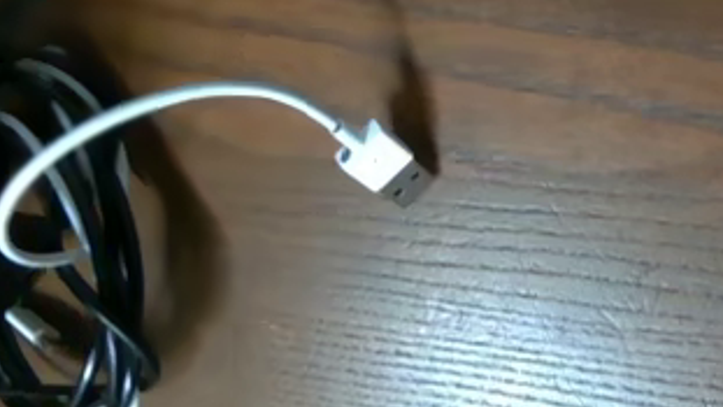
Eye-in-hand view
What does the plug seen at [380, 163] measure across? About 1.4 centimeters across.
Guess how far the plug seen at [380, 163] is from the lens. It's roughly 18.9 centimeters from the lens.
